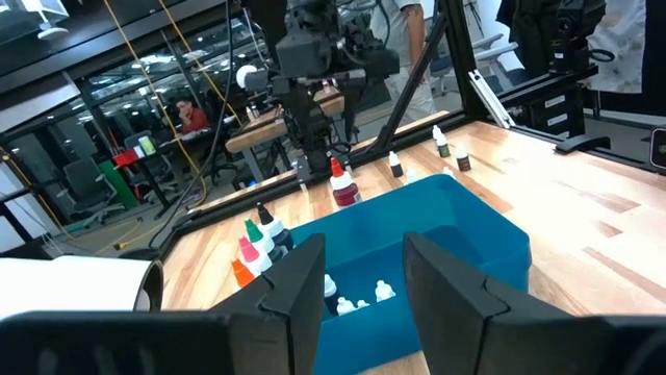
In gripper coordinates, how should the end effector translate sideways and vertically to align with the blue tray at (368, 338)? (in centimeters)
Right by 1.6 centimeters / down by 14.5 centimeters.

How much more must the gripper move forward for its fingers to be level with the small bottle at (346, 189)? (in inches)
13.0 inches.

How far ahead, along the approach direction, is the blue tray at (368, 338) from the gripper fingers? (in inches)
4.5 inches.

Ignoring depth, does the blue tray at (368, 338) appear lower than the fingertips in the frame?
Yes.

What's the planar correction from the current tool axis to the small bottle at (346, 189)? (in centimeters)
Right by 0.2 centimeters / down by 9.7 centimeters.

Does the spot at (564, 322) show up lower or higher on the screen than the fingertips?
Lower.

